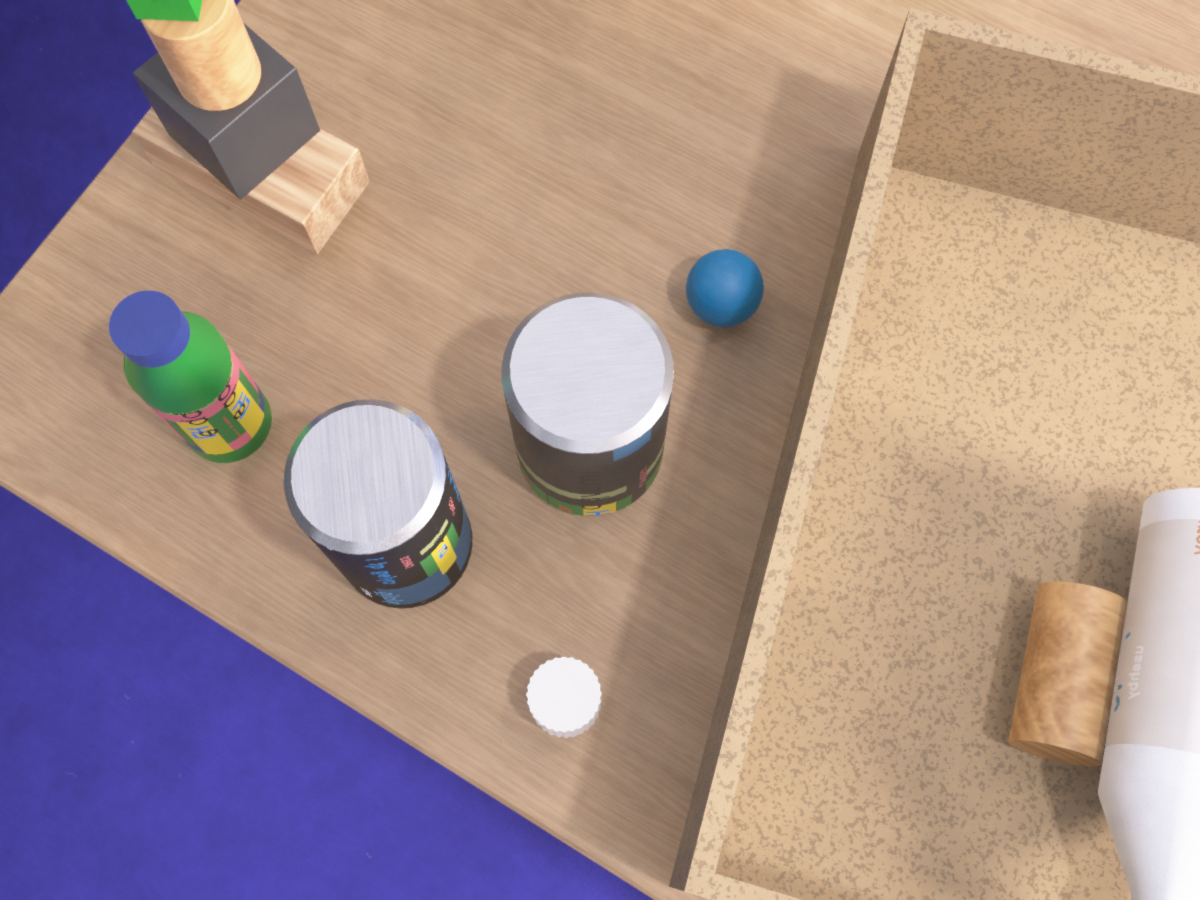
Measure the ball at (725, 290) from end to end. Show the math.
Actual size ≈ 3.8 cm
Opposite edges: (725, 249), (725, 326)
Apparent size = 326 - 249 = 77 px
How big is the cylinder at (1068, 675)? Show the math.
Actual size ≈ 8.0 cm
Opposite edges: (1053, 759), (1086, 585)
Apparent size = √((1086 - 1053)² + (759 - 585)²) = 177 px
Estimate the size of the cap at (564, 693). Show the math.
Actual size ≈ 3.6 cm
Opposite edges: (564, 657), (564, 737)
Apparent size = 737 - 657 = 80 px
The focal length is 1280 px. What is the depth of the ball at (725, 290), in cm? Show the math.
Depth = focal length × actual size / apparent size = 1280 × 3.8 / 77 = 63.2 cm
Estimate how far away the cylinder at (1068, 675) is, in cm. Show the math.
Depth = focal length × actual size / apparent size = 1280 × 8.0 / 177 = 57.9 cm
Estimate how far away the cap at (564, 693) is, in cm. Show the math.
Depth = focal length × actual size / apparent size = 1280 × 3.6 / 80 = 57.6 cm
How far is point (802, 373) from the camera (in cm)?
65.3
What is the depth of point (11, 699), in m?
1.377
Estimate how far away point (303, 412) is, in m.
0.656
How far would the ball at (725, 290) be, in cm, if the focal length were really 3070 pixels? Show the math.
Depth = focal length × actual size / apparent size = 3070 × 3.8 / 77 = 151.5 cm
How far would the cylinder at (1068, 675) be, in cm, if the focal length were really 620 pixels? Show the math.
Depth = focal length × actual size / apparent size = 620 × 8.0 / 177 = 28.0 cm
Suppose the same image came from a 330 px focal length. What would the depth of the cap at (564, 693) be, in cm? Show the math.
Depth = focal length × actual size / apparent size = 330 × 3.6 / 80 = 14.8 cm
